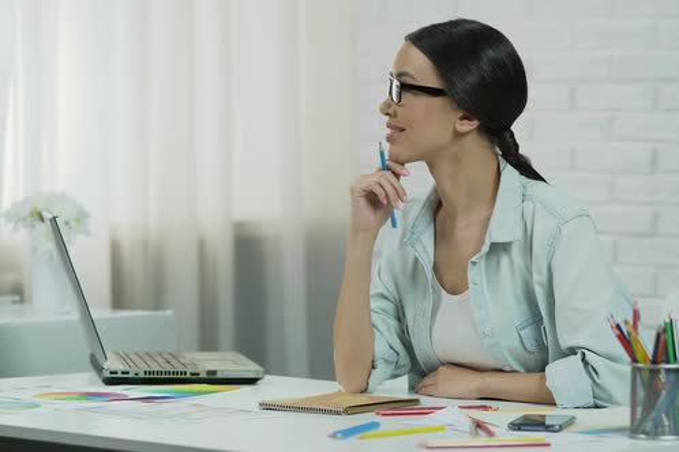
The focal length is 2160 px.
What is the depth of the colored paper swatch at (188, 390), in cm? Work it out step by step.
Edges: (137, 390), (241, 387)
True size across the view ≈ 17.9 cm
Apparent size = √((241 − 137)² + (390 − 387)²) = 104 px
Depth = focal length × true size ÷ apparent size = 2160 × 17.9 ÷ 104 = 371.8 cm
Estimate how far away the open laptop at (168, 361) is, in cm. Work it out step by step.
Edges: (44, 220), (262, 379)
True size across the view ≈ 47.8 cm
Apparent size = √((262 − 44)² + (379 − 220)²) = 270 px
Depth = focal length × true size ÷ apparent size = 2160 × 47.8 ÷ 270 = 382.4 cm
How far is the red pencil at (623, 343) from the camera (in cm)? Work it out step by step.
Edges: (610, 319), (637, 362)
True size across the view ≈ 7.3 cm
Apparent size = √((637 − 610)² + (362 − 319)²) = 51 px
Depth = focal length × true size ÷ apparent size = 2160 × 7.3 ÷ 51 = 309.2 cm
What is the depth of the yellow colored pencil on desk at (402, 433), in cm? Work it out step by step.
Edges: (358, 436), (447, 427)
True size across the view ≈ 13.0 cm
Apparent size = √((447 − 358)² + (436 − 427)²) = 89 px
Depth = focal length × true size ÷ apparent size = 2160 × 13.0 ÷ 89 = 315.5 cm
